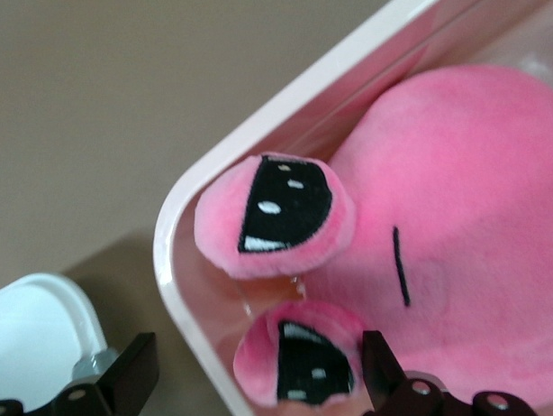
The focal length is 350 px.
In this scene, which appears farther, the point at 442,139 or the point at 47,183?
the point at 47,183

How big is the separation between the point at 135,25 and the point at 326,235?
308mm

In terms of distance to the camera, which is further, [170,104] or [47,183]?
[47,183]

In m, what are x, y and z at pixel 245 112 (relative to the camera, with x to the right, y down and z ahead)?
(-0.028, -0.085, 0.312)

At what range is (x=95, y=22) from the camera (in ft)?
1.144

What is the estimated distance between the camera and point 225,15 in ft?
1.007

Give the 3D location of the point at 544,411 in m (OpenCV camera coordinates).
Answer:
(0.154, 0.116, 0.195)

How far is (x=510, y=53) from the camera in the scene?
242 mm

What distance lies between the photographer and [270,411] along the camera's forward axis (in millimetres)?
188

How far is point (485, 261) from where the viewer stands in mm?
170

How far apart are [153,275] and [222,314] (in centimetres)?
18.7

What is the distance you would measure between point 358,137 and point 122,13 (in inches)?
11.10

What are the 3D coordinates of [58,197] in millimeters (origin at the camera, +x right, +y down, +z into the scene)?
(-243, -12, 389)

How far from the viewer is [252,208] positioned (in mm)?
143

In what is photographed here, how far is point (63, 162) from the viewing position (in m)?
0.382

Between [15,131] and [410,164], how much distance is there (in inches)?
16.99

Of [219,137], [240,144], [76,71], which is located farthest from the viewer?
[76,71]

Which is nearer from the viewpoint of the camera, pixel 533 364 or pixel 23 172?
pixel 533 364

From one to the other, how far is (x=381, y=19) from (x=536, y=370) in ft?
0.591

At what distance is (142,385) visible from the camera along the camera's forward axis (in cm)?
13.4

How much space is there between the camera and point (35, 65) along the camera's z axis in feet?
1.241

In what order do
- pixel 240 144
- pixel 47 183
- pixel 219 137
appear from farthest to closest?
pixel 47 183, pixel 219 137, pixel 240 144

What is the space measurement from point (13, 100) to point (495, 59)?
0.477m
